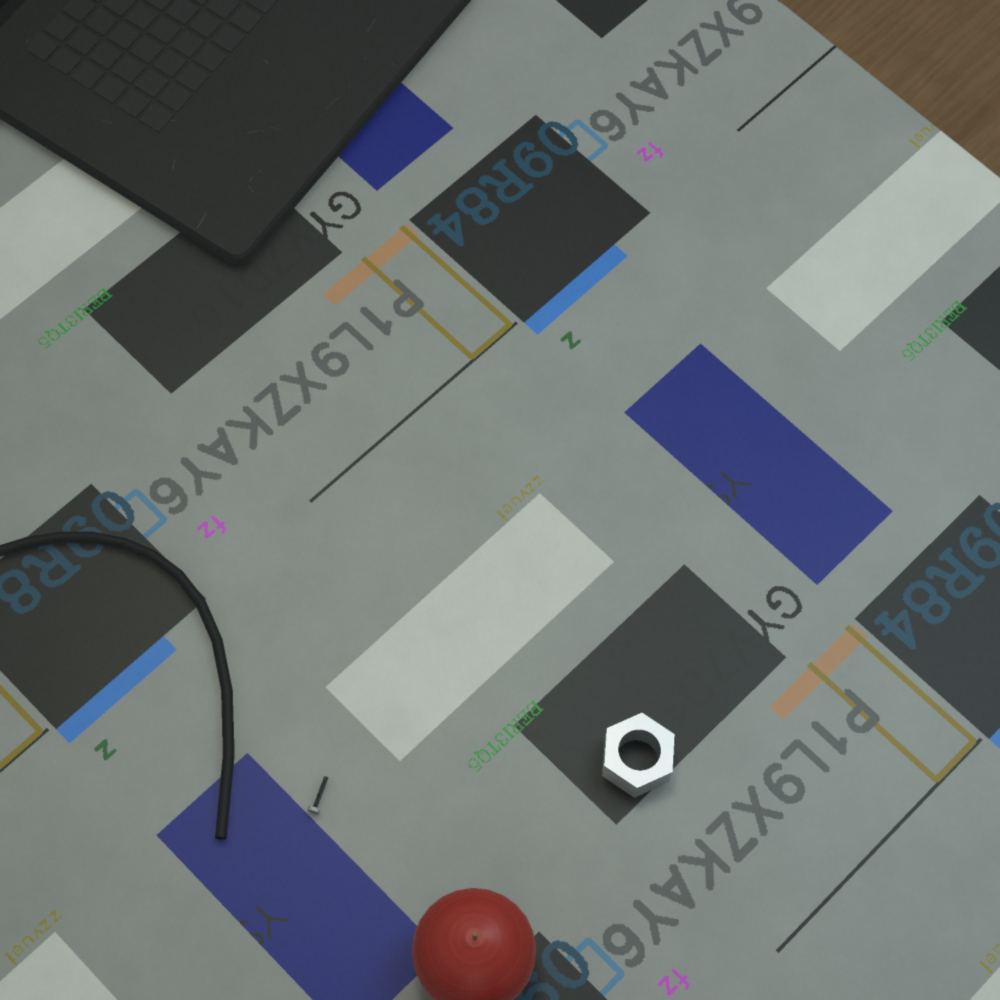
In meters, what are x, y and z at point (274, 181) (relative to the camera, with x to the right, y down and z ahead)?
(-0.144, -0.204, 1.393)

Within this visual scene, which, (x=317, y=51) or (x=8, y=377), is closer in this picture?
(x=8, y=377)

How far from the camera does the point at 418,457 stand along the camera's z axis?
4.363ft

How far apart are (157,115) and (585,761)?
50.7 cm

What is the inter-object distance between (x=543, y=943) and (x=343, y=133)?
53.7 cm

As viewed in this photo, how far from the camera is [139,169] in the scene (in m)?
1.394

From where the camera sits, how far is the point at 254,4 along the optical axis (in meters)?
1.447

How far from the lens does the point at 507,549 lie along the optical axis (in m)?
1.307

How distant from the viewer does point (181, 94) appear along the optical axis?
4.648 ft

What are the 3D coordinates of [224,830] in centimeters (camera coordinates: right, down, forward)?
(-15.5, 18.6, 122.6)

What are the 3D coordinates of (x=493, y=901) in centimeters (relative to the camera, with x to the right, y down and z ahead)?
(-0.3, 21.5, 116.6)

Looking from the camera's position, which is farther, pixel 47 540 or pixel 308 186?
pixel 308 186

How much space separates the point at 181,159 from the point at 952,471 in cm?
52.6

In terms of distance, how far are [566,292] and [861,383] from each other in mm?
194

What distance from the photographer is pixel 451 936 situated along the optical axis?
1.151 metres

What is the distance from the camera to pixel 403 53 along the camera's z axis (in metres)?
1.435

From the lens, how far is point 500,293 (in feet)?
4.519

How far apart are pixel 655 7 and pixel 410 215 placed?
0.760 feet

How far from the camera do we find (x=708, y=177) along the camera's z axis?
141.6 centimetres

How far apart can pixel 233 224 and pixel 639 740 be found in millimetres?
418

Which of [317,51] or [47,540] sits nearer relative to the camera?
[47,540]
